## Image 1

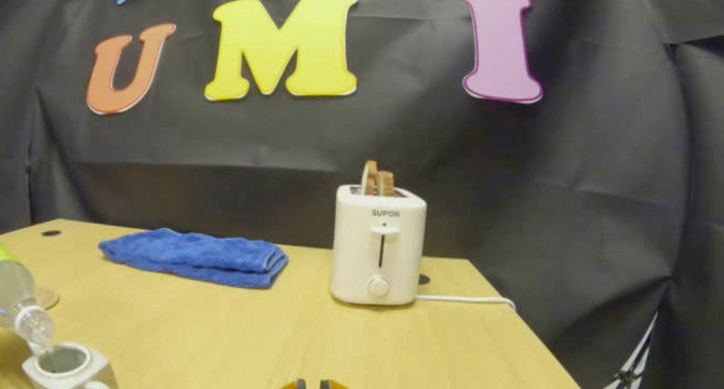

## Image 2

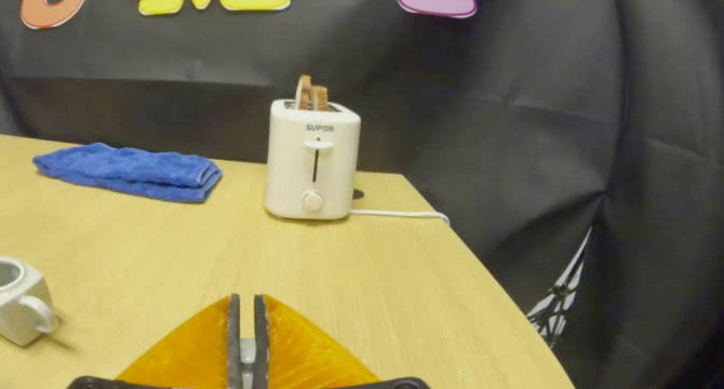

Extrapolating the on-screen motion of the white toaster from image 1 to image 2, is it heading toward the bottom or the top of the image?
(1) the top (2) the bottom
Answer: 1
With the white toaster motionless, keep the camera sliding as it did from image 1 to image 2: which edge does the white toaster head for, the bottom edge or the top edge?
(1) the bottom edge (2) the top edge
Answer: 2
